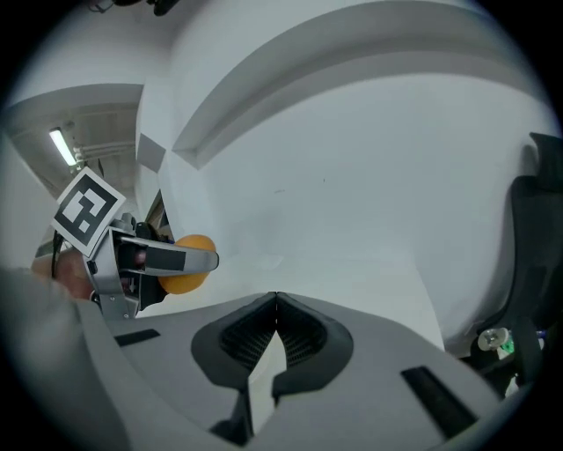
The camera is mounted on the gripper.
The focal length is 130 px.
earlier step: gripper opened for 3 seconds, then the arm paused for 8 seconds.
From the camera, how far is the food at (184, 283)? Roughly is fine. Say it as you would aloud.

thirteen centimetres

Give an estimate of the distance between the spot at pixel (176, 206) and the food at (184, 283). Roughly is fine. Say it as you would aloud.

eighty centimetres

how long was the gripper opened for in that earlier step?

the gripper was opened for 3 seconds.

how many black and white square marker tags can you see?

there's one black and white marker tag, over on the left.

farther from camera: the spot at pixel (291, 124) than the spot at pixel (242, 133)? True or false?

false

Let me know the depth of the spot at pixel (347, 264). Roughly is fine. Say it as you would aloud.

forty-two centimetres

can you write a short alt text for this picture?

fisheye view from a gripper facing a white table and wall, with another gripper on the left by a round orange object.

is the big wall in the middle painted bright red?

no, the wall is white.

